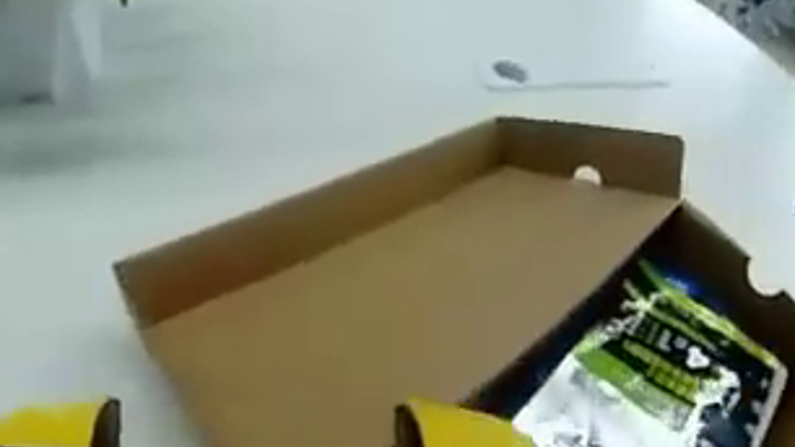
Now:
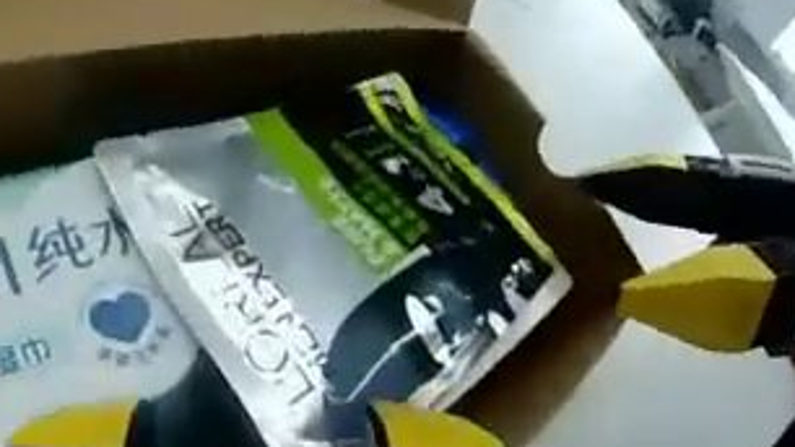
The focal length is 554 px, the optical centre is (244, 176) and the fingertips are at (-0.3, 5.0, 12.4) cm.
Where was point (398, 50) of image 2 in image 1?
[643, 245]
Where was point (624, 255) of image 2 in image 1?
out of view
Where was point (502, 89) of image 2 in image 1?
[715, 241]
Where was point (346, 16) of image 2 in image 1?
[606, 238]
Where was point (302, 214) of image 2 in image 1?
[632, 414]
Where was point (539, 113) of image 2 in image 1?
[743, 250]
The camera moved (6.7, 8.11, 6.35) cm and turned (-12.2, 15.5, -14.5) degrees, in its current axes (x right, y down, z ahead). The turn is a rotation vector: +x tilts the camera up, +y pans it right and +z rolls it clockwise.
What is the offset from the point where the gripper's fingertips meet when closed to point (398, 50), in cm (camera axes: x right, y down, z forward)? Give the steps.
Match in image 1: (643, 245)
Lens distortion: too large to triangulate
Depth ≈ 23.3 cm
Right of the camera ≈ 6.8 cm
Down from the camera ≈ -5.6 cm
Offset = (right, down, depth) − fingertips = (6.8, -5.6, 23.3) − (-0.3, 5.0, 12.4) = (7.1, -10.6, 10.9) cm
If I closed now, would that point be between the fingertips? no
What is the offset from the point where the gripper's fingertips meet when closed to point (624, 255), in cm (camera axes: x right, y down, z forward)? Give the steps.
Match in image 1: out of view, so can't triangulate
Depth ≈ 19.9 cm
Right of the camera ≈ 16.7 cm
Down from the camera ≈ 3.5 cm
Offset = (right, down, depth) − fingertips = (16.7, 3.5, 19.9) − (-0.3, 5.0, 12.4) = (17.0, -1.5, 7.5) cm
If I closed now, would that point be between the fingertips? no
